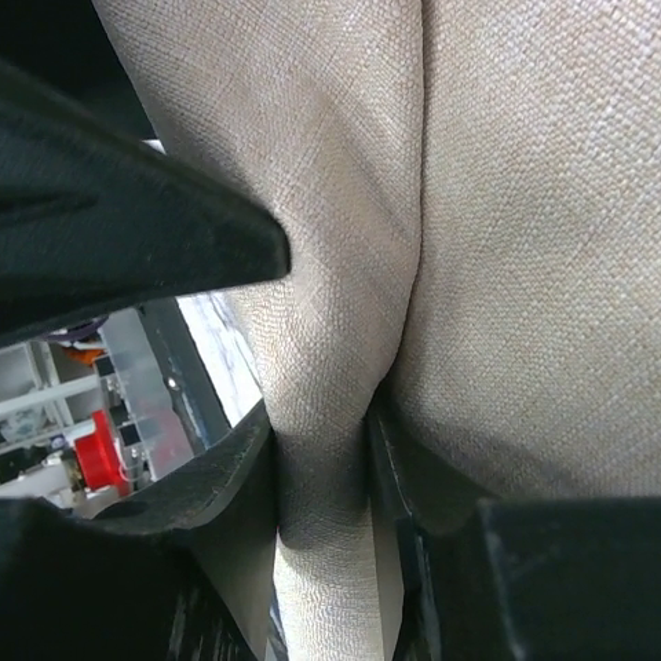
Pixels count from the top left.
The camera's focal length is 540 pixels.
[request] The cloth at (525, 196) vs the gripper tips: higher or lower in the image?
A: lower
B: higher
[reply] B
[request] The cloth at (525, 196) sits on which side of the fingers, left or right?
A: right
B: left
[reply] A
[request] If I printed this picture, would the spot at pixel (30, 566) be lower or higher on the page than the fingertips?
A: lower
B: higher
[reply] A
